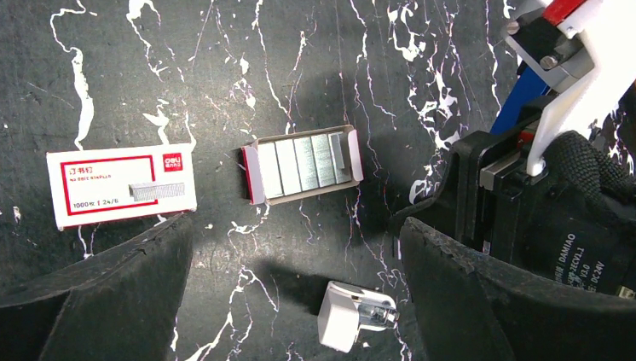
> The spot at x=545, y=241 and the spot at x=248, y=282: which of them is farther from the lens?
The spot at x=248, y=282 sits farther back.
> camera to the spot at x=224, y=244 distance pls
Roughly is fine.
It's about 228 mm away.
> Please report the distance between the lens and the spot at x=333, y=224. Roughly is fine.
About 263 mm.
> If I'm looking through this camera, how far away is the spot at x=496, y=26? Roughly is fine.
Estimated at 329 mm.
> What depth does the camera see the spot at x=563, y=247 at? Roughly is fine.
Around 165 mm.
